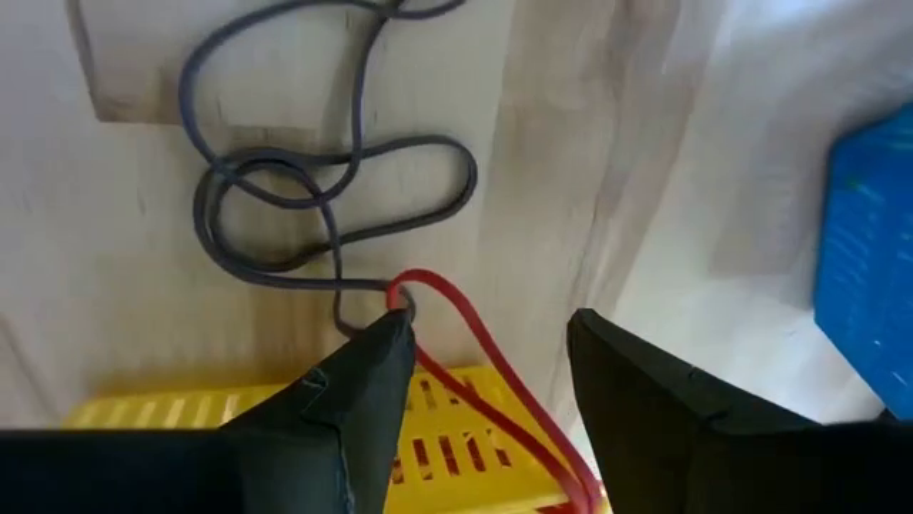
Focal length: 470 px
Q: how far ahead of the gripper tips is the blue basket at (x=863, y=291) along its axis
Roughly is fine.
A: It's 4 centimetres.
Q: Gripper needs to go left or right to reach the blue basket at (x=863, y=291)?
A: Right, judging by the image.
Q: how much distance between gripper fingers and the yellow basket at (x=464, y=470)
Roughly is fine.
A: 4 centimetres from the fingertips.
